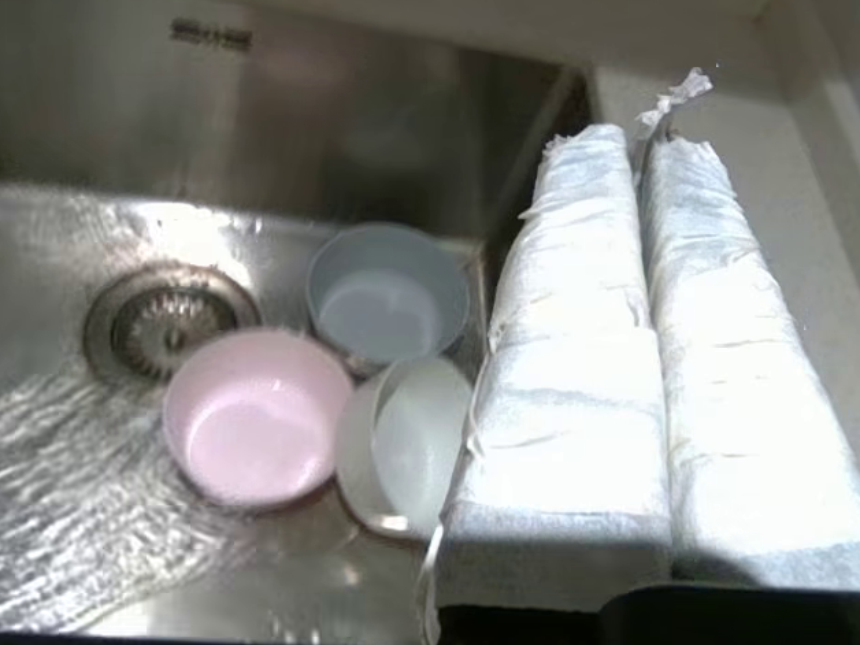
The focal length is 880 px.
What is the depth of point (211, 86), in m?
0.61
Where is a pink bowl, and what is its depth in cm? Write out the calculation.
Position in the image: (258, 396)
Opposite edges: (232, 506), (273, 330)
Size in pixels = √((273 − 232)² + (506 − 330)²) = 181 px
Physical size ≈ 12.3 cm
Depth = focal length × physical size / size in pixels = 880 × 12.3 / 181 = 59.8 cm
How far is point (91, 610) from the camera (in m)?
0.51
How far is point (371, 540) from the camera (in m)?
0.58
